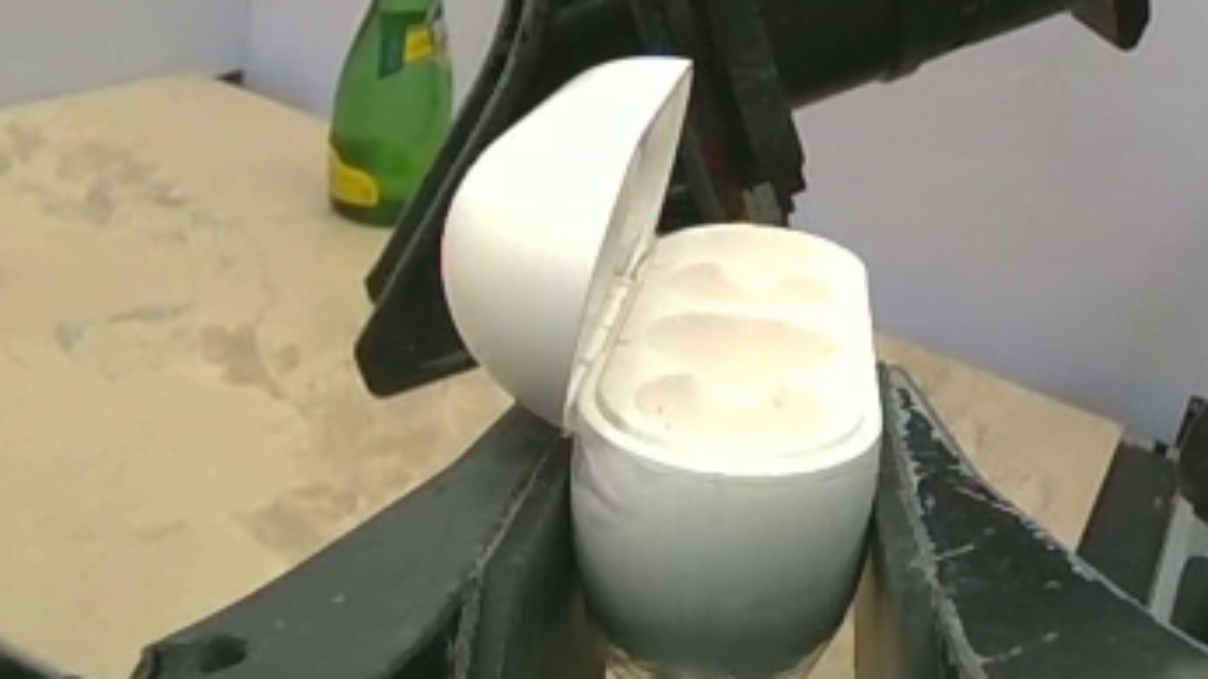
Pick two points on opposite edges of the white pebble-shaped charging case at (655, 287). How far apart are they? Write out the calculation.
Real size ≈ 5.2 cm
Opposite edges: (561, 92), (825, 641)
Size in pixels = √((825 - 561)² + (641 - 92)²) = 609 px
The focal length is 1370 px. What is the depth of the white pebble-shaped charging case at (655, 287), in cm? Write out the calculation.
Depth = focal length × real size / size in pixels = 1370 × 5.2 / 609 = 11.7 cm
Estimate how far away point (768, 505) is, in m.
0.099
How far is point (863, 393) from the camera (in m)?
0.110
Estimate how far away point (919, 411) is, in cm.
12.5
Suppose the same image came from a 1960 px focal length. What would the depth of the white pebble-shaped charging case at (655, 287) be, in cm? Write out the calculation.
Depth = focal length × real size / size in pixels = 1960 × 5.2 / 609 = 16.7 cm
